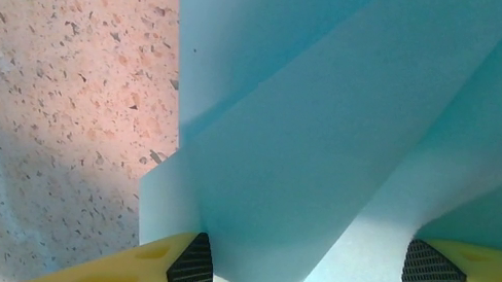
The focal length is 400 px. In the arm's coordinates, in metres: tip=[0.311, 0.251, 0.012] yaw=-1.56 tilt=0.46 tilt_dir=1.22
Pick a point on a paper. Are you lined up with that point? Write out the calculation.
Paper: pixel (374, 39)
Spot straight below the gripper: (318, 247)
Error right in the picture: about 0.012 m
Error up in the picture: about 0.050 m
Picture right, in the arm's axes = (cos(yaw), sin(yaw)) = (cos(-1.56), sin(-1.56)) = (0.011, -1.000)
Picture up, in the arm's axes = (-sin(yaw), cos(yaw)) = (1.000, 0.011)
Move = error right * picture right + error up * picture up = 0.012 * (0.011, -1.000) + 0.050 * (1.000, 0.011) = (0.050, -0.011) m
Goal = tip + move = (0.311, 0.251) + (0.050, -0.011) = (0.361, 0.240) m
Distance to move = sqrt(0.050^2 + (-0.011)^2) = 0.051 m
Lined up (within 0.02 m)? 0.051 >= 0.02, so no
